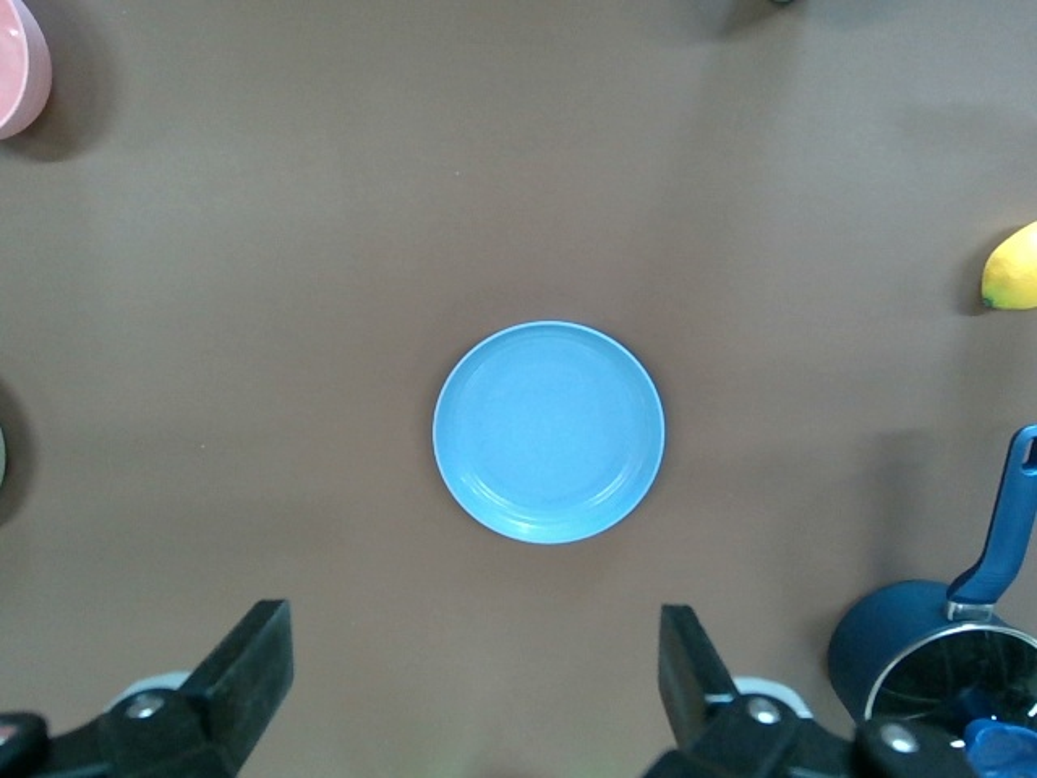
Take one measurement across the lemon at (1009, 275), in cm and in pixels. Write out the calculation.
Actual span ≈ 5.7 cm
Edge pixels: (1009, 237), (1009, 308)
Span in pixels = 308 − 237 = 71 px
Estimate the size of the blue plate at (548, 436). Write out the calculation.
Actual span ≈ 20.1 cm
Edge pixels: (433, 431), (663, 431)
Span in pixels = 663 − 433 = 230 px
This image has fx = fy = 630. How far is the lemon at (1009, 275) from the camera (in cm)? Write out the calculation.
Depth = focal length × actual span / span in pixels = 630 × 5.7 / 71 = 50.6 cm
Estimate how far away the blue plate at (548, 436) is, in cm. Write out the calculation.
Depth = focal length × actual span / span in pixels = 630 × 20.1 / 230 = 55.1 cm
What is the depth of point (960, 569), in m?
0.584
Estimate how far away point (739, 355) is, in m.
0.545
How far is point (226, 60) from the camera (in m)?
0.502
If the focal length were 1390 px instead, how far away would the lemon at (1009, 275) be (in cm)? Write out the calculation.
Depth = focal length × actual span / span in pixels = 1390 × 5.7 / 71 = 111.6 cm
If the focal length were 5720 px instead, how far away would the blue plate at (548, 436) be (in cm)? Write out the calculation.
Depth = focal length × actual span / span in pixels = 5720 × 20.1 / 230 = 499.9 cm
